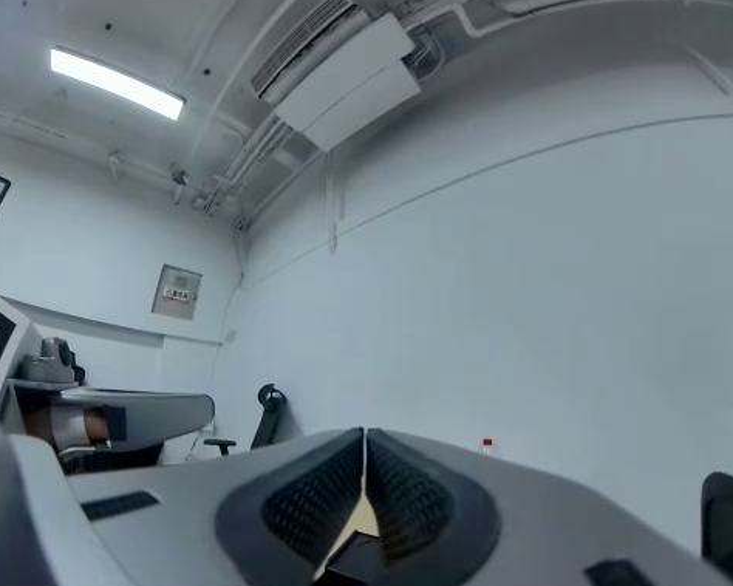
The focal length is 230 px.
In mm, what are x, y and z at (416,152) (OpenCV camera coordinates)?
(325, -925, 1403)

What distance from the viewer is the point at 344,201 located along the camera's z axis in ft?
5.849

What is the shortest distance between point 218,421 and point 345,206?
9.202 ft

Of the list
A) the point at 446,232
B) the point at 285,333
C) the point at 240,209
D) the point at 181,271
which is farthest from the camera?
the point at 240,209

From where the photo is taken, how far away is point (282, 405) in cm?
143.7

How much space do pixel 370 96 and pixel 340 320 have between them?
149.8cm

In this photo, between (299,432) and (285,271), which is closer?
(299,432)

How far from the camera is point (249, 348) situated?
6.911ft

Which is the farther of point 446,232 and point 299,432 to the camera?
point 299,432

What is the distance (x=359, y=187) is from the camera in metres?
1.696

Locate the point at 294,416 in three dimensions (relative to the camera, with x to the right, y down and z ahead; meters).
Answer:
(-0.488, 0.829, 1.405)

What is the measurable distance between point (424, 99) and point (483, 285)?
161.8 cm

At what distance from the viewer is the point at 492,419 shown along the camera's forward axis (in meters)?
0.703

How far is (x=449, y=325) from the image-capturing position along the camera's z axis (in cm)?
93.1

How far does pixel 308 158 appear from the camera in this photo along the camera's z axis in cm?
226.6

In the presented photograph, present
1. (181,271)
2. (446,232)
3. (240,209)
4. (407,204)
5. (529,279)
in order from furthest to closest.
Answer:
(240,209), (181,271), (407,204), (446,232), (529,279)

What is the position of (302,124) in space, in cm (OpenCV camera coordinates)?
(-47.0, -125.7, 151.6)

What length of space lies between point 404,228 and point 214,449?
9.017ft

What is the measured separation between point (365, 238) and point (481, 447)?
48.81 inches

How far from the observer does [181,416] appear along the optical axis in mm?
116

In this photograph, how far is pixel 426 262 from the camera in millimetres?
1097

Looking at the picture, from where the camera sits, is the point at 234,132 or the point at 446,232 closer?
the point at 446,232

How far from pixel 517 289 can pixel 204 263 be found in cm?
307.9
